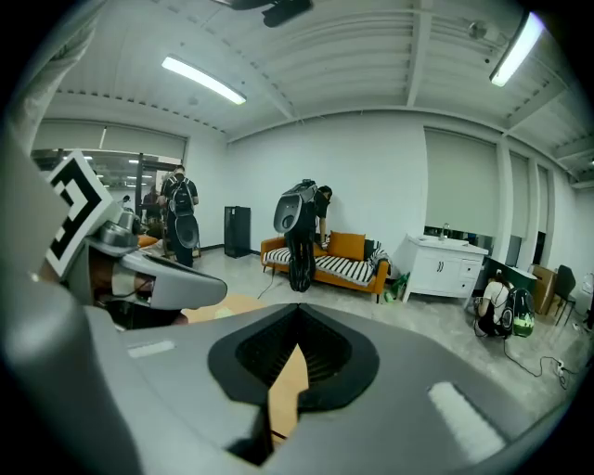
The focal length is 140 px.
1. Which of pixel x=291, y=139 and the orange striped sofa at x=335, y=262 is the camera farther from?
pixel x=291, y=139
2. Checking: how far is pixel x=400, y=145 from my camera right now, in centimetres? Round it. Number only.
153
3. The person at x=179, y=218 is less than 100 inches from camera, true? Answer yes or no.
yes
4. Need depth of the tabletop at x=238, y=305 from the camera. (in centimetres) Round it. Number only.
71
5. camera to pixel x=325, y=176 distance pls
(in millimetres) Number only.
2088
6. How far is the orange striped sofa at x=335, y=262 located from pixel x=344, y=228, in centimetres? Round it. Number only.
60
